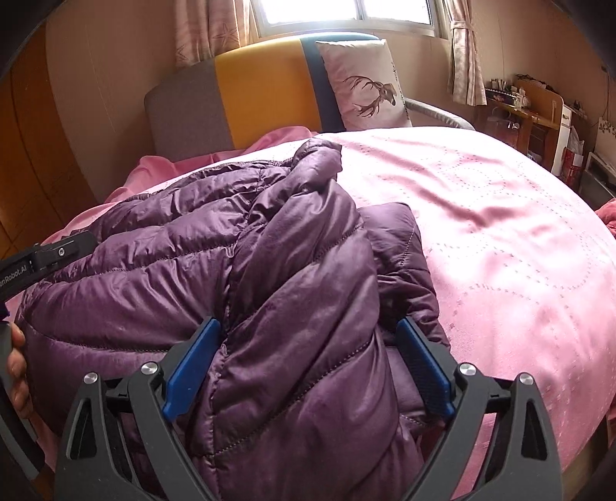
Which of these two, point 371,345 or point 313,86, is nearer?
point 371,345

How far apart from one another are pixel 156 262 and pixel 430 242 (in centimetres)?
20.8

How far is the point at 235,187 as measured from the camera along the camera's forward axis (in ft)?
0.59

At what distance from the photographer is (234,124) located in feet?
2.73

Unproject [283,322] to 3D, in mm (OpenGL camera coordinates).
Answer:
(-10, -26, -92)

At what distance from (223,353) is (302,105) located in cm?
98.6

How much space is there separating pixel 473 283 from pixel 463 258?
0.092 ft

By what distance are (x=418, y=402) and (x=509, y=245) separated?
0.18 metres

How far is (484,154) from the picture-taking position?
28.5cm

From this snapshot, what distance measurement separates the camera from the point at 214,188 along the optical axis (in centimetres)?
18.1

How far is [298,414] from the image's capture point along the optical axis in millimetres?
71

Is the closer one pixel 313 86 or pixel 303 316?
pixel 303 316

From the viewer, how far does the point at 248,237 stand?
132mm

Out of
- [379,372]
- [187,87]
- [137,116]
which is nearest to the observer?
[379,372]

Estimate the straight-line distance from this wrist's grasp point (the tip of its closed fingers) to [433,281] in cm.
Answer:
9.2

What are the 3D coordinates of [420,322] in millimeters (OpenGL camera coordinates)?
(55, -32, -105)

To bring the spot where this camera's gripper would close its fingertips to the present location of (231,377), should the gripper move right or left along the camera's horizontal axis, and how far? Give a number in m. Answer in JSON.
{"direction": "left", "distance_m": 0.032}

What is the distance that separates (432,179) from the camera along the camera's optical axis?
251 mm

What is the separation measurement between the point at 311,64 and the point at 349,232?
38.71 inches

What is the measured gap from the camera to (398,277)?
0.391 ft

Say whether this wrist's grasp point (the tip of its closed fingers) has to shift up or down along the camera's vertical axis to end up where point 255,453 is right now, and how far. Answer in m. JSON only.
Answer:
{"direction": "down", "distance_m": 0.038}

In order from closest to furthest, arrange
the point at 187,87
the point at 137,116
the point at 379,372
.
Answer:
1. the point at 379,372
2. the point at 187,87
3. the point at 137,116

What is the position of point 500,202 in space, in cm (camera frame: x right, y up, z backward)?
(22.4, 6.5, -20.3)

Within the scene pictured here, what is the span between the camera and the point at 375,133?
1.223 feet

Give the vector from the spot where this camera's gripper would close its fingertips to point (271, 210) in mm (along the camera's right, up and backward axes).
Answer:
(-24, 67, -18)

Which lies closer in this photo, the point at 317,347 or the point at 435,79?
the point at 317,347

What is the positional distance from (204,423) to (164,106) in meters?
1.15
